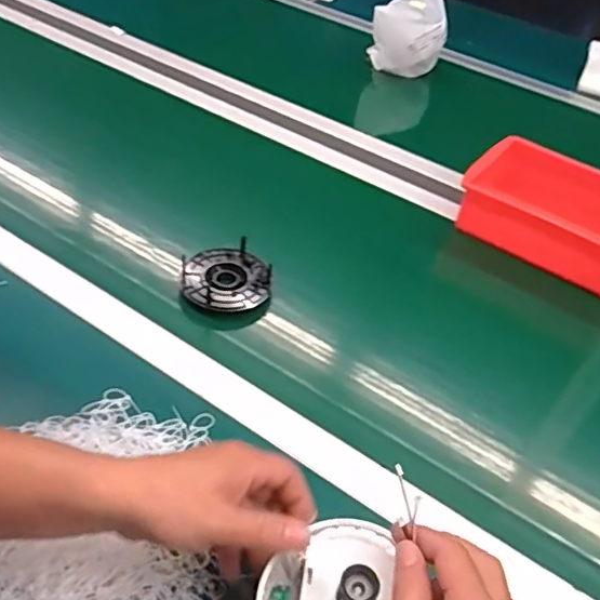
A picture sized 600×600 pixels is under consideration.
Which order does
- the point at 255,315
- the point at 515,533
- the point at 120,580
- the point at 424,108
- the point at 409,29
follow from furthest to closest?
the point at 424,108 → the point at 409,29 → the point at 255,315 → the point at 515,533 → the point at 120,580

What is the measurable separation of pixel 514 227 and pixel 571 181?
0.141 metres

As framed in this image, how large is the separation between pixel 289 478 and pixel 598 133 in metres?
1.028

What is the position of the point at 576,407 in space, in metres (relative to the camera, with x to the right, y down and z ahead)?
(0.424, 0.164, 0.946)

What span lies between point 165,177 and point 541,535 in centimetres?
115.7

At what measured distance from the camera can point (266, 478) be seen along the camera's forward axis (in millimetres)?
413

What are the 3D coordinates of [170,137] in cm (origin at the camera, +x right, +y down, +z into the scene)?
(-27.6, -34.4, 131.2)

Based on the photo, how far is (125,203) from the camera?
1.589m

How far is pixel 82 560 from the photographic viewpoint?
0.433 meters

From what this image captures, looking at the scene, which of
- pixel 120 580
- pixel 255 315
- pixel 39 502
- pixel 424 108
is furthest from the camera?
pixel 424 108

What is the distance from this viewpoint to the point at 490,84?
48.79 inches

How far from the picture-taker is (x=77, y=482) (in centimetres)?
36.6

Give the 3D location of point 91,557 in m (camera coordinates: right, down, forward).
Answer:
(-0.149, 0.183, 0.434)

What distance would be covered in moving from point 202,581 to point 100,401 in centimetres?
19.5

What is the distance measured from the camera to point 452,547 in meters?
0.354

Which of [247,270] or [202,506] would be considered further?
[247,270]

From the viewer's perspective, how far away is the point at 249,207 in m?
1.307

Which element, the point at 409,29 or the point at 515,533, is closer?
the point at 515,533

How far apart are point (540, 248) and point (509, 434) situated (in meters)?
0.397

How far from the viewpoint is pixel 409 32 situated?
3.656 feet

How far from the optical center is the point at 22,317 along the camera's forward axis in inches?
25.43

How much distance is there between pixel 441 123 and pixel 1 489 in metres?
1.132
